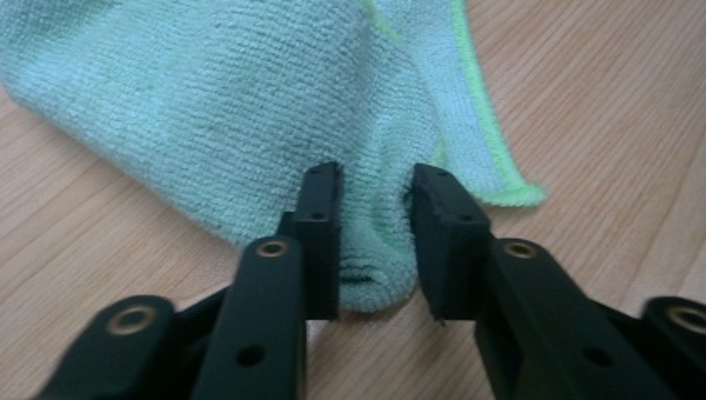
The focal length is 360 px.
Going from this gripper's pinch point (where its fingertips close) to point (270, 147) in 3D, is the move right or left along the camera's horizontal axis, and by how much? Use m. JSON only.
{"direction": "left", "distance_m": 0.031}

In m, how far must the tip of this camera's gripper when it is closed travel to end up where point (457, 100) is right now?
0.044

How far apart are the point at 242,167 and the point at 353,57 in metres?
0.042

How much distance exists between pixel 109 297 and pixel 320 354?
67 mm

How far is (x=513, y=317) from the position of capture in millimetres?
59

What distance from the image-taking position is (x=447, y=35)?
0.134 m

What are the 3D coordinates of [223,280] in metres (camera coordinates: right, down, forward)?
(-0.039, 0.024, 0.110)

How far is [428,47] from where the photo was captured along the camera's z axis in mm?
131

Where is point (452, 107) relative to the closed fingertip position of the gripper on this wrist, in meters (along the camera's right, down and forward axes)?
(0.023, -0.033, 0.008)

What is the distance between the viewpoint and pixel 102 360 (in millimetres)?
51

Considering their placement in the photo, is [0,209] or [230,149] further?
[0,209]

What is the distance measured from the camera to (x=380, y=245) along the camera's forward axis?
0.095 m

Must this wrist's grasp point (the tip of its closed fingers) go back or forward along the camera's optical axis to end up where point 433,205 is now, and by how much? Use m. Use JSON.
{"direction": "back", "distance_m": 0.031}

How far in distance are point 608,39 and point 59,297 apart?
0.215 meters

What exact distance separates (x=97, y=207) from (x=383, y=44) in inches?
4.25

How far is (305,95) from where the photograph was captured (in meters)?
0.093

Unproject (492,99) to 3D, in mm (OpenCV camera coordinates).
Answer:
(50, -37, 130)

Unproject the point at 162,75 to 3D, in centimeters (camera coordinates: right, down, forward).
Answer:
(-5.3, -3.4, 9.9)

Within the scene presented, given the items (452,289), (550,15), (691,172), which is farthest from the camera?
(550,15)

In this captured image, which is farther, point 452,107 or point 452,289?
point 452,107

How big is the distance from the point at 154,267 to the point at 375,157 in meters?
0.076

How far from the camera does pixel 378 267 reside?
0.092 m

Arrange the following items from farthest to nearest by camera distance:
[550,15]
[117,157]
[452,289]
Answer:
1. [550,15]
2. [117,157]
3. [452,289]

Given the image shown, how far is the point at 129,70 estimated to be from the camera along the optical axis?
10.4cm

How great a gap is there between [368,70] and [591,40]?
10.1 centimetres

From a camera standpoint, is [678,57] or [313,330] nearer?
[313,330]

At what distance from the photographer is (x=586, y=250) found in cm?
11.0
